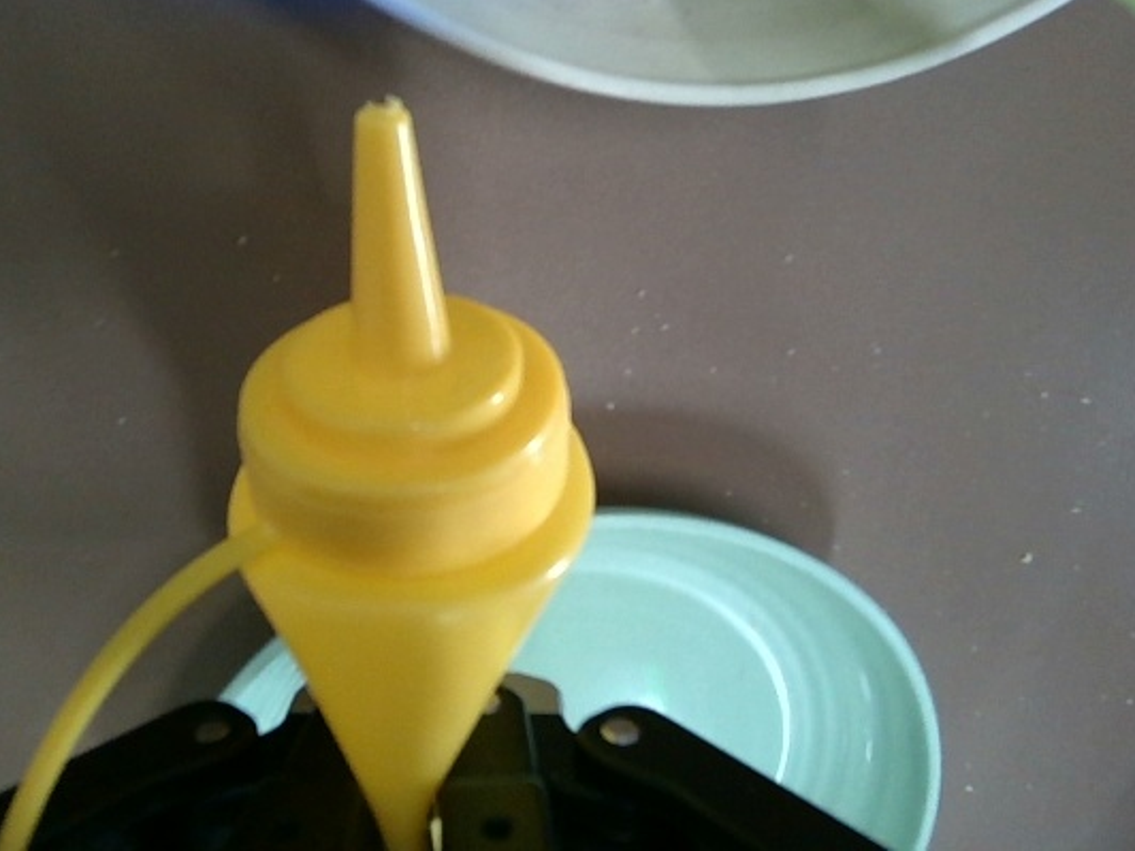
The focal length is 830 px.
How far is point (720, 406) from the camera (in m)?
0.19
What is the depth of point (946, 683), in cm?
29.0
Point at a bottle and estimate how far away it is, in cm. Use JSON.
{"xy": [408, 446], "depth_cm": 9.2}
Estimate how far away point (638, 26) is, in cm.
12.7
